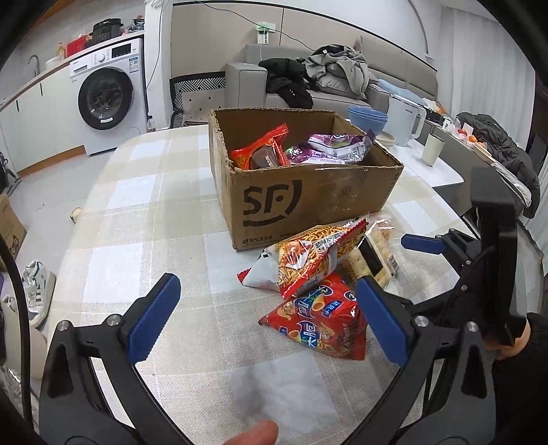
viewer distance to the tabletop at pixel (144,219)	28 cm
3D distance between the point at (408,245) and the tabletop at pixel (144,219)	37 cm
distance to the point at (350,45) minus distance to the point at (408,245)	160 cm
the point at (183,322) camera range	18 cm
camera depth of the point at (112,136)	144 cm
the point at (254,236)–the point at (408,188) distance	41 cm
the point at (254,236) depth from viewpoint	24 cm
